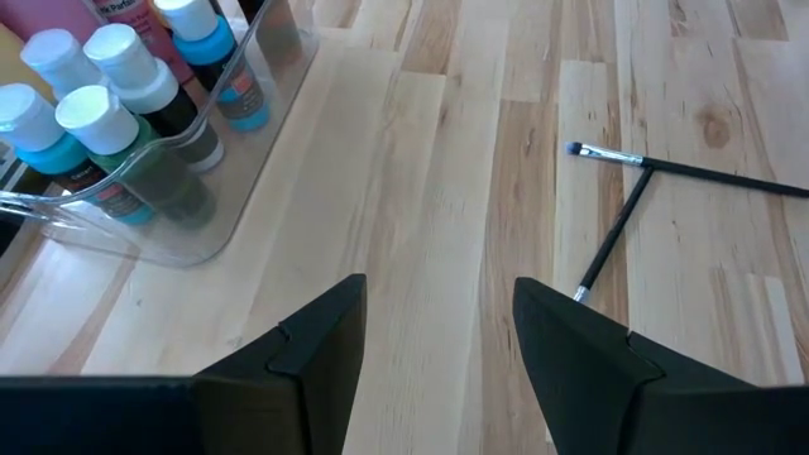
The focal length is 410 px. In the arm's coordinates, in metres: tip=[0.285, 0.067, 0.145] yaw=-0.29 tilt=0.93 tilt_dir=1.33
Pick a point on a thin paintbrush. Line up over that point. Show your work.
Thin paintbrush: pixel (579, 149)
Where the gripper would land: (444, 402)
Offset right in the image: about 0.102 m
Offset up in the image: about 0.161 m
Image right, in the arm's axes = (cos(yaw), sin(yaw)) = (cos(-0.29), sin(-0.29)) = (0.958, -0.286)
Image up, in the arm's axes = (-sin(yaw), cos(yaw)) = (0.286, 0.958)
Move = offset right * image right + offset up * image up = 0.102 * (0.958, -0.286) + 0.161 * (0.286, 0.958) = (0.144, 0.125) m
Goal = tip + move = (0.285, 0.067) + (0.144, 0.125) = (0.429, 0.192) m
Distance to move = sqrt(0.144^2 + 0.125^2) = 0.191 m
Lined up already (within 0.02 m)? 0.191 >= 0.02, so no
